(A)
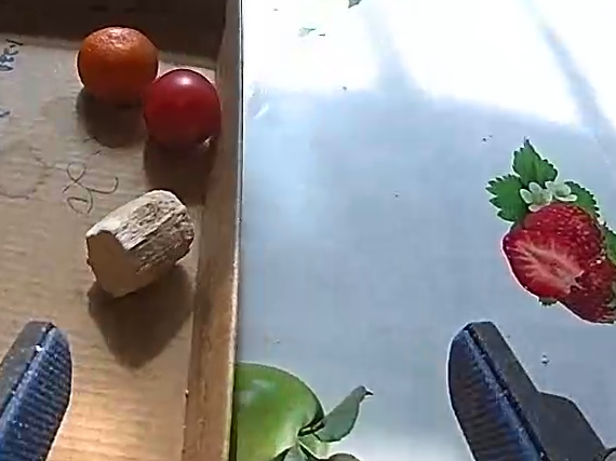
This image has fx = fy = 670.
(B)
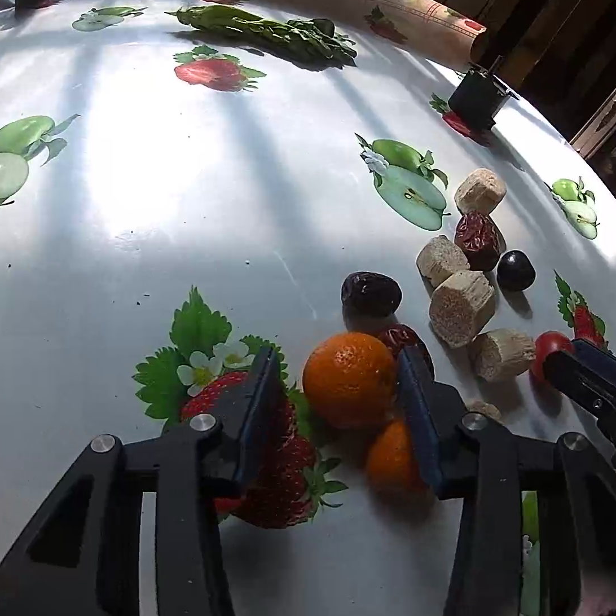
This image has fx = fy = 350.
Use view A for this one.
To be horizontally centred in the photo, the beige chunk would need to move right.
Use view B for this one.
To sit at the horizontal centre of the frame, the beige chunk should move left.
